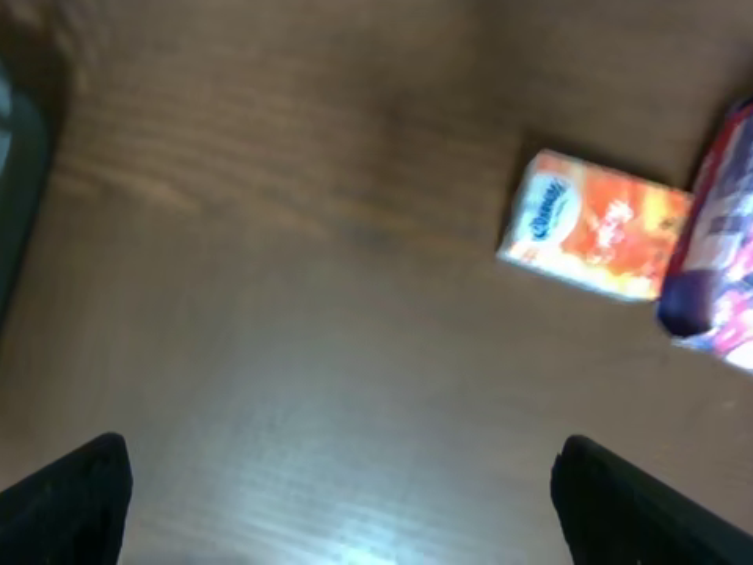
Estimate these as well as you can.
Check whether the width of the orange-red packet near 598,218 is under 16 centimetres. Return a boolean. true
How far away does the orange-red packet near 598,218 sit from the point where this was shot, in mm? 238 millimetres
